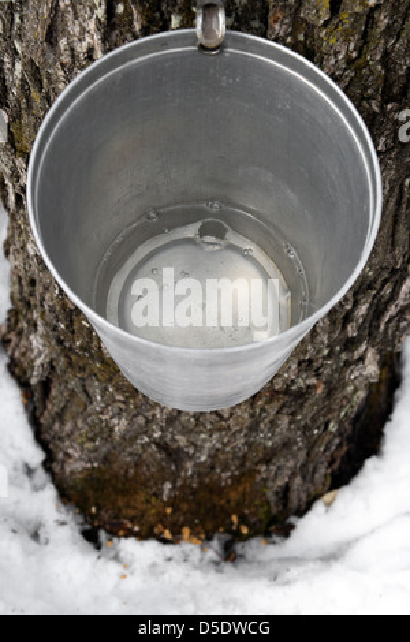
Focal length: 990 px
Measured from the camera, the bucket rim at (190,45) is 74.2 cm away.
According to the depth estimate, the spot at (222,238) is 89.9 cm from the camera.
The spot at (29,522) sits 108.6 cm from the camera.
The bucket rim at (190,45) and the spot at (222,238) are 20.7 cm apart.
